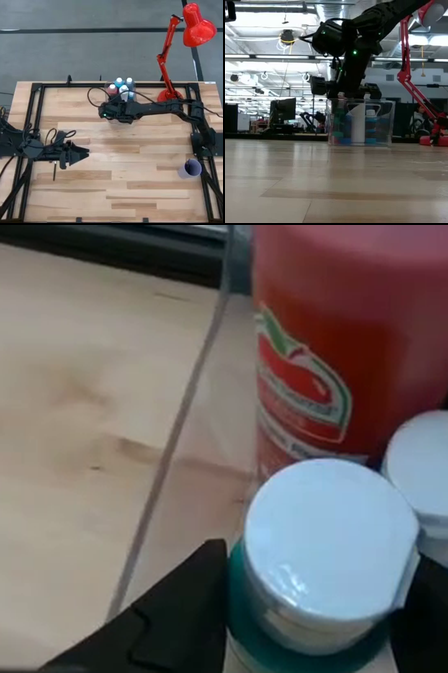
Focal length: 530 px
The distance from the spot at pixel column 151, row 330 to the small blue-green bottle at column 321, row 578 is 206 mm.
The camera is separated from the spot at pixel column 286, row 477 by 89 mm.
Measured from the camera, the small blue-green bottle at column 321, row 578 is 79 mm away.
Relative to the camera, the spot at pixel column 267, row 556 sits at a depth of 81 mm.
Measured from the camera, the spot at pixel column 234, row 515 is 210 mm away.
